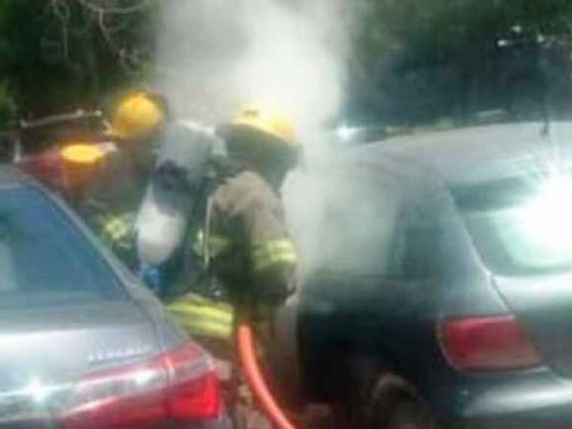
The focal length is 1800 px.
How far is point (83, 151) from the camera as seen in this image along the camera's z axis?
885 centimetres

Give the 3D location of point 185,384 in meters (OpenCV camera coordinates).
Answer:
(-0.25, 0.42, 4.44)

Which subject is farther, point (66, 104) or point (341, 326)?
point (66, 104)

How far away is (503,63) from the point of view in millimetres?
21926

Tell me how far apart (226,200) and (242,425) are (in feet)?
2.87

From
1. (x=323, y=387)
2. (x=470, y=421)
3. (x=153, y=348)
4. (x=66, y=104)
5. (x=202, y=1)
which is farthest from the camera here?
(x=66, y=104)

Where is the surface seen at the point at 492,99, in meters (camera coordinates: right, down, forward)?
(2.51, -1.39, 21.85)

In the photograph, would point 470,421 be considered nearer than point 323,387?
Yes

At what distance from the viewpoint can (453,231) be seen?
21.8 ft

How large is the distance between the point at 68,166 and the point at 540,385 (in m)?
3.19

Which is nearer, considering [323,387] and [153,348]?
[153,348]

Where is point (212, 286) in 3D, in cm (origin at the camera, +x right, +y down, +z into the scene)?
(-29, 29, 718)

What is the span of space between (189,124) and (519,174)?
1.52m

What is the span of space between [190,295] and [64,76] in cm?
1437

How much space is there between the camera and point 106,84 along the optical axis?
19.6 metres

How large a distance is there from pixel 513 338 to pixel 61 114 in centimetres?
1514

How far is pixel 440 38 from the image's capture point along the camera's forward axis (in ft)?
73.3

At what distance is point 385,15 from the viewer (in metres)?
20.2

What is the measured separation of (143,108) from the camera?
24.9 feet

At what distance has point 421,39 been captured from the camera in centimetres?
2214

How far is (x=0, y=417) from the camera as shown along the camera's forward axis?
4.10 metres

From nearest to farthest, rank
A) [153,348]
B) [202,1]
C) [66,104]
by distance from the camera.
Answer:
[153,348], [202,1], [66,104]

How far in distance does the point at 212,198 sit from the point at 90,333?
2766 mm
